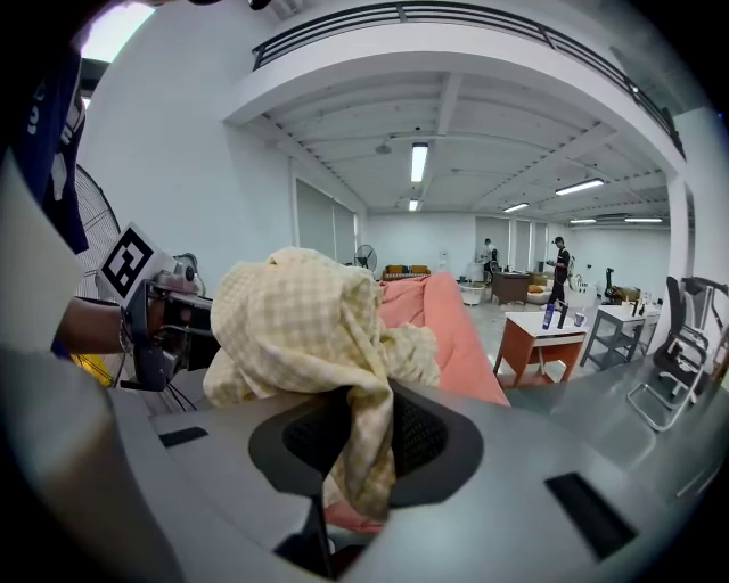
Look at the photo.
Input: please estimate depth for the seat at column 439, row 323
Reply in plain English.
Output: Depth: 64cm.
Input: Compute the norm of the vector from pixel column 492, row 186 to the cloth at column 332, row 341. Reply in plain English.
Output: Best guess: 503cm.
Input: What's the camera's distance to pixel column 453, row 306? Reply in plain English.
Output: 62cm, roughly.
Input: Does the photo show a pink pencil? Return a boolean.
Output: false
